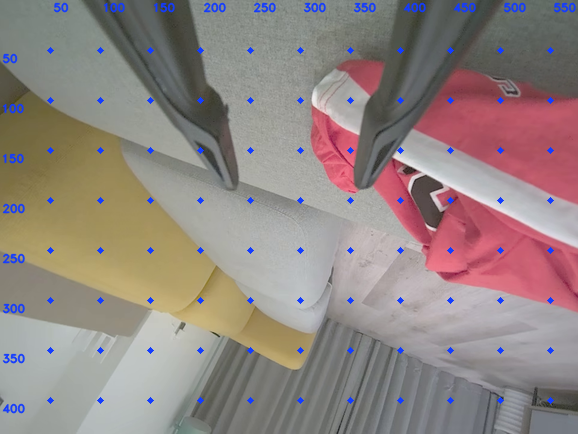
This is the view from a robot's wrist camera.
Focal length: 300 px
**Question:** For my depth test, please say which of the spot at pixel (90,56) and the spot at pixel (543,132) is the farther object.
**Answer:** the spot at pixel (90,56)

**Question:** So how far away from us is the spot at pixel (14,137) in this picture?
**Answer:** 0.714 metres

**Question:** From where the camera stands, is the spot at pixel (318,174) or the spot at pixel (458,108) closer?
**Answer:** the spot at pixel (458,108)

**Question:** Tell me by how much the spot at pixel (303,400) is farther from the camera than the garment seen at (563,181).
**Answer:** 3.092 metres

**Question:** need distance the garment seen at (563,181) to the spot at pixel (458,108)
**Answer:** 0.056 metres

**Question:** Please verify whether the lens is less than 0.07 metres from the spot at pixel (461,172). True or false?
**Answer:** false

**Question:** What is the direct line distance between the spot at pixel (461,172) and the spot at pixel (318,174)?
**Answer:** 0.213 metres

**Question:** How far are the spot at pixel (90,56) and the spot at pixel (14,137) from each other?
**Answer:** 0.580 metres

